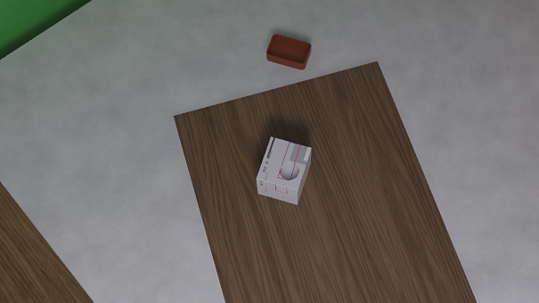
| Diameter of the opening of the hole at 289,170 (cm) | 2.8 |
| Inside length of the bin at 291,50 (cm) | 6.2 |
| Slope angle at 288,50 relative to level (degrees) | 0 |
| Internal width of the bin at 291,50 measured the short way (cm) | 3.9 |
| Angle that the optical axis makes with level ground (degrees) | 65 |
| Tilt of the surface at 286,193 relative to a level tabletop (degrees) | 90 |
